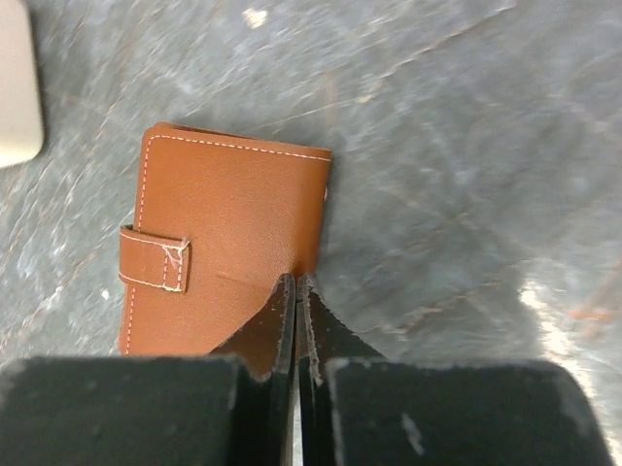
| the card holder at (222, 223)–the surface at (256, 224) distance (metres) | 0.014 |
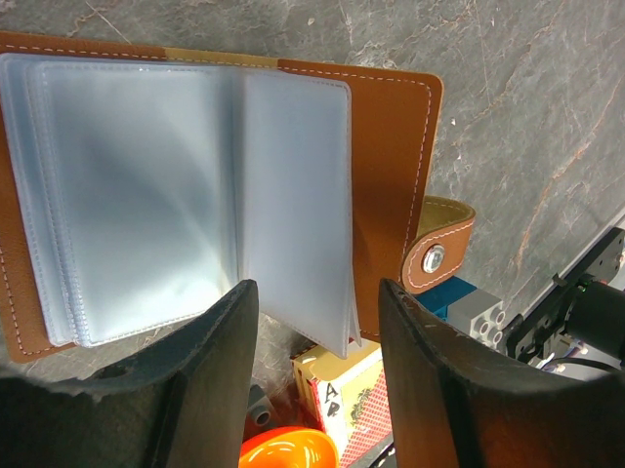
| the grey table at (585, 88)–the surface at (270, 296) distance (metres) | 0.299 |
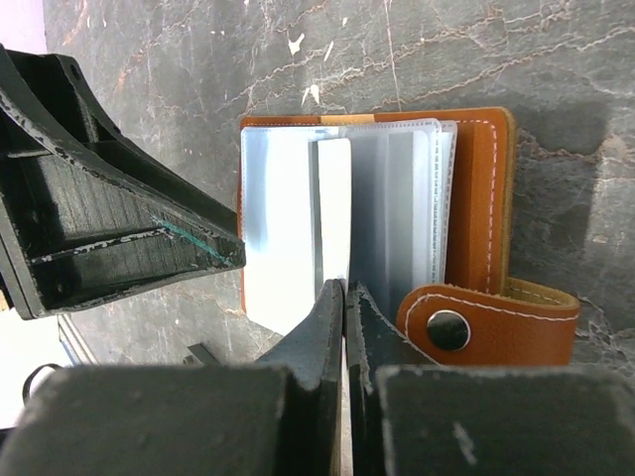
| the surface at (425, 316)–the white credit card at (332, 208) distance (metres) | 0.056 |
